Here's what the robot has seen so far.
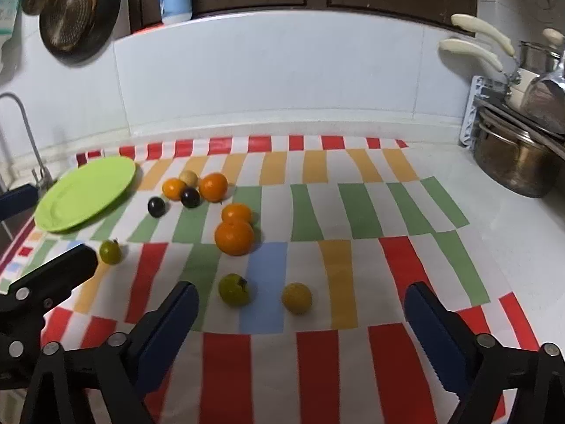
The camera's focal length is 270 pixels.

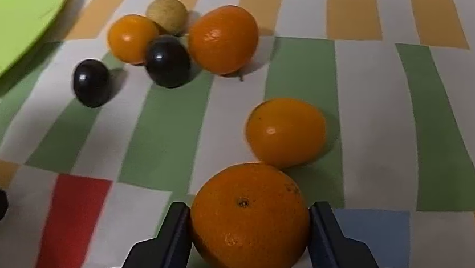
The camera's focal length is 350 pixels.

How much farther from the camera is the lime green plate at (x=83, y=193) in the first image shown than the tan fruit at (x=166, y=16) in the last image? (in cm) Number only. 14.6
